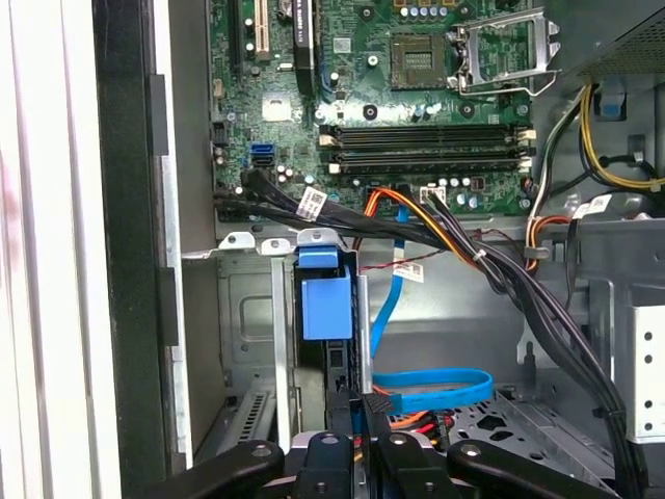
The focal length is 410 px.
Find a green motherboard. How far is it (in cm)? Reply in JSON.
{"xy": [349, 114], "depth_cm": 31.5}
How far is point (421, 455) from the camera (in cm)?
10.4
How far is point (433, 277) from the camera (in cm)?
33.9
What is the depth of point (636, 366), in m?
0.177
